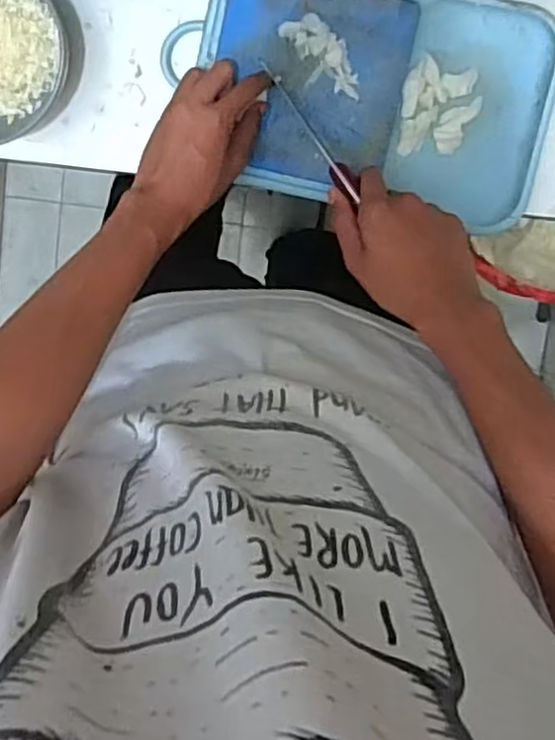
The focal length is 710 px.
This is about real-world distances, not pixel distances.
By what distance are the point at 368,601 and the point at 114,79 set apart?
484 millimetres

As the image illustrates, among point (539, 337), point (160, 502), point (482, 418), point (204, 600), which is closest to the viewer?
point (204, 600)

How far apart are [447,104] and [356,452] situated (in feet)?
1.114

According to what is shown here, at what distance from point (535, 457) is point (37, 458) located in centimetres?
29.2

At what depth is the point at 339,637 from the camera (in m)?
0.316

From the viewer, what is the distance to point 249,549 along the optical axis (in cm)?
34.0

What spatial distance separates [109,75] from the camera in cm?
60.8

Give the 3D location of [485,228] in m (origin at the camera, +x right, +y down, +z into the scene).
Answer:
(0.183, -0.131, 0.639)

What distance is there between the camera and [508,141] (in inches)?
24.22

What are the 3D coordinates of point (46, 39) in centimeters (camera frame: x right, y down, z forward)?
(-20.3, -28.8, 55.9)

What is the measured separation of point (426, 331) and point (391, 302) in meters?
0.038

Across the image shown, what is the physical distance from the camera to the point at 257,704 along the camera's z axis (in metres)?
0.287

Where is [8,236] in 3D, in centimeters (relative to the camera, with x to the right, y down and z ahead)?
(-57.4, -28.5, 145.9)

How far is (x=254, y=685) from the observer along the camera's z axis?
29.2cm

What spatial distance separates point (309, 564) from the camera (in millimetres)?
355

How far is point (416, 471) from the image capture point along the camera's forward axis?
0.429m

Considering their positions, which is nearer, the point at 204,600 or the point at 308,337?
the point at 204,600

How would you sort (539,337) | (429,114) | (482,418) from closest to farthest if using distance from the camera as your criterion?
(482,418)
(429,114)
(539,337)

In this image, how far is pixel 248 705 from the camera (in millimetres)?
289

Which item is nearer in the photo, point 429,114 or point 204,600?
point 204,600

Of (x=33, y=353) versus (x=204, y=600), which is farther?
(x=33, y=353)

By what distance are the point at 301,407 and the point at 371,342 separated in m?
0.109

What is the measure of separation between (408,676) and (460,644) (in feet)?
0.098
